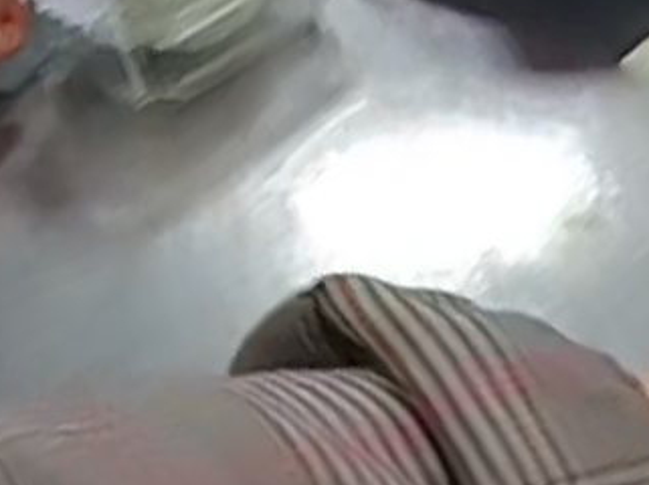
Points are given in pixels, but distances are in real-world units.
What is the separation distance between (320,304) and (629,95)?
0.407 meters

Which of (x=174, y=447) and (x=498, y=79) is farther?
(x=498, y=79)

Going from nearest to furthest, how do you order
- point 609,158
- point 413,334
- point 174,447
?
point 174,447, point 413,334, point 609,158

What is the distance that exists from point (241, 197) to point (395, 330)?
1.208 feet

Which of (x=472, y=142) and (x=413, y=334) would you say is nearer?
(x=413, y=334)

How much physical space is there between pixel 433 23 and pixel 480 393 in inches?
18.91

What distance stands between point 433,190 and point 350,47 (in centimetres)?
11.3

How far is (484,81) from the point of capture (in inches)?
27.31

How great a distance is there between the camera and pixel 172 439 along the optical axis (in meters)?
0.259

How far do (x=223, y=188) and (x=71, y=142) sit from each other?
3.50 inches

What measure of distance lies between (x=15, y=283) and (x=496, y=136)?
0.250m

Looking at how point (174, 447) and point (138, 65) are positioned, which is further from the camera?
point (138, 65)

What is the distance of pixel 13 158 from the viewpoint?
0.687 meters

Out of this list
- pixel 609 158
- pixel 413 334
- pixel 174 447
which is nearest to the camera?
pixel 174 447

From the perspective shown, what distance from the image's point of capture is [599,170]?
672 millimetres

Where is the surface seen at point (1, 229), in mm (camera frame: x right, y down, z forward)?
(-161, -6, 657)

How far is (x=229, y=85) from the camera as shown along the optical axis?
0.714 meters

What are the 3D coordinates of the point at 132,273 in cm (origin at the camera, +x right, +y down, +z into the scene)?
(-9.3, 1.5, 64.2)

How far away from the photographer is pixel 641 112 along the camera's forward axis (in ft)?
2.242

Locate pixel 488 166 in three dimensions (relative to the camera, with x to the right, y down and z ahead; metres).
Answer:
(0.082, -0.038, 0.676)

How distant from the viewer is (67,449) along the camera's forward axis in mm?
243

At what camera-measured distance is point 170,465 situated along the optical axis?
25.4 centimetres

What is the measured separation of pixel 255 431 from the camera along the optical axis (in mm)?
264
